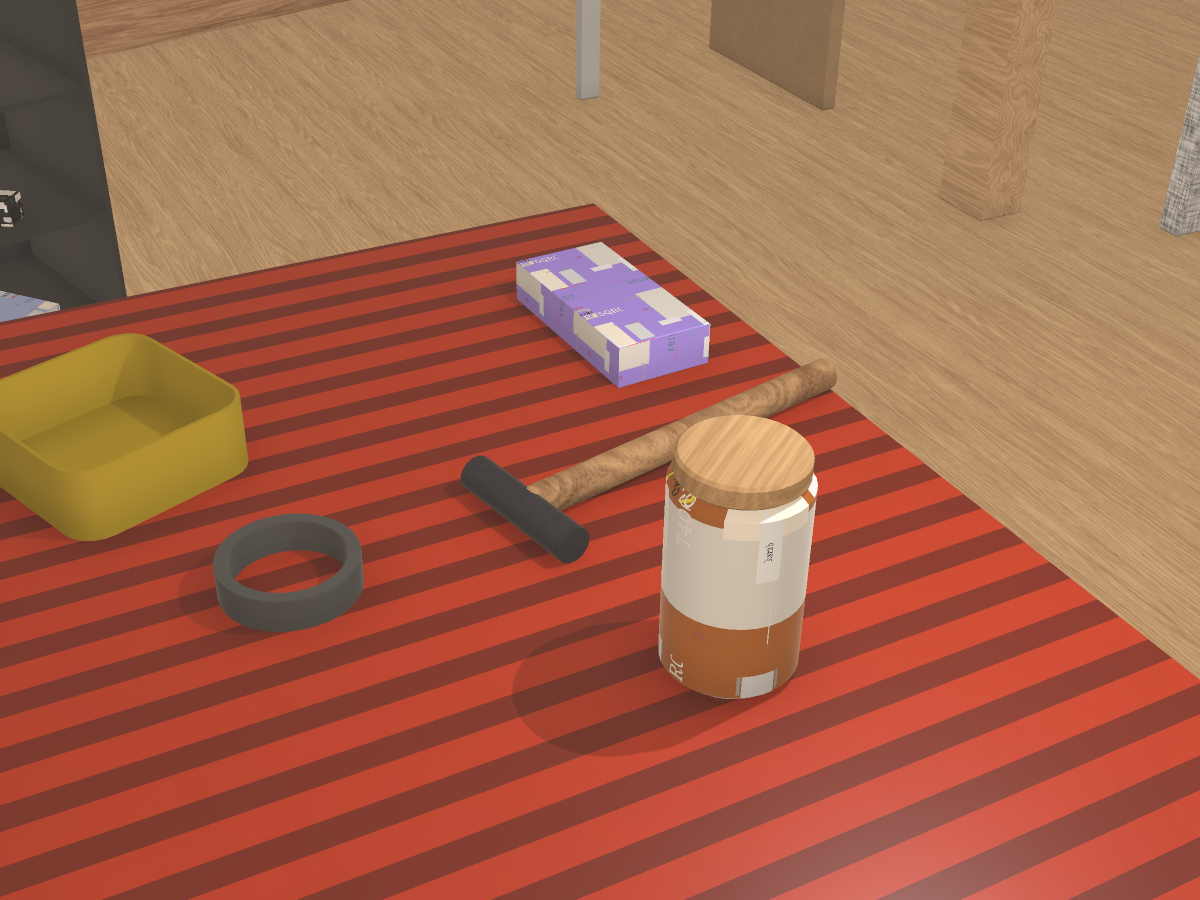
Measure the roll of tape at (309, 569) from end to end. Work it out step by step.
Actual size ~ 9.0 cm
Opposite edges: (215, 583), (361, 562)
Size in pixels = sqrt((361 - 215)**2 + (583 - 562)**2) = 148 px
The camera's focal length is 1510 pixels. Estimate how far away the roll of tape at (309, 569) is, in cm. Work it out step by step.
Distance from the camera = focal length * actual size / size in pixels = 1510 * 9.0 / 148 = 91.8 cm
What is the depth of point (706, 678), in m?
0.88
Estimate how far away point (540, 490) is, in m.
1.02
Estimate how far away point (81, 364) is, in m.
1.12
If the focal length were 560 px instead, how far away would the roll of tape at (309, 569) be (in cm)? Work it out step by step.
Distance from the camera = focal length * actual size / size in pixels = 560 * 9.0 / 148 = 34.1 cm
